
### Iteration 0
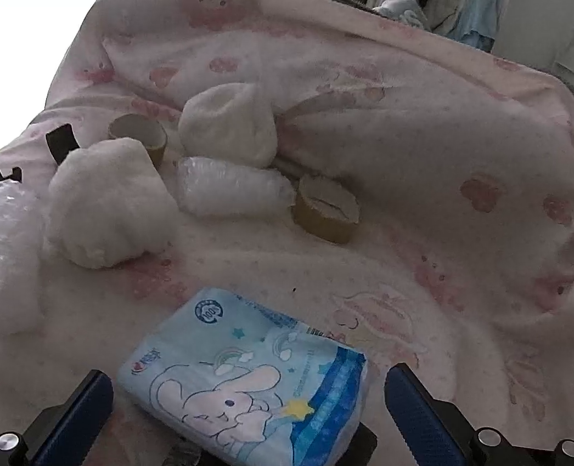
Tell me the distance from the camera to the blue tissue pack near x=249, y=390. Depth: 9.6 centimetres.
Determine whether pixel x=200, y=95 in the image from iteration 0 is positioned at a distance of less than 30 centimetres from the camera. Yes.

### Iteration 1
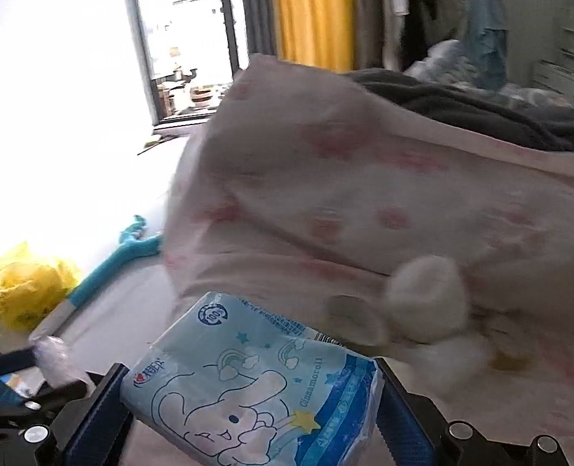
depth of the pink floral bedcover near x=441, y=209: That's 26.5 centimetres.
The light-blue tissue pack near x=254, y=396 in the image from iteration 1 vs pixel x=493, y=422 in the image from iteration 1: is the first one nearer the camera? Yes.
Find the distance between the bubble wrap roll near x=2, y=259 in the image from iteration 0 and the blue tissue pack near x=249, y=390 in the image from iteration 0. About 9.8 centimetres.
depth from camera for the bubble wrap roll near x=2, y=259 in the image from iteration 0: Maybe 8.8 centimetres.
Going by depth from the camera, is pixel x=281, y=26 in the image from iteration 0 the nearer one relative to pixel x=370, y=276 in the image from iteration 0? No.
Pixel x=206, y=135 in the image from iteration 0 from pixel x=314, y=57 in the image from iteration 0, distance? Best guess: 10.8 centimetres.
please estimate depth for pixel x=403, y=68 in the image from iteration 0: It's about 21.9 centimetres away.
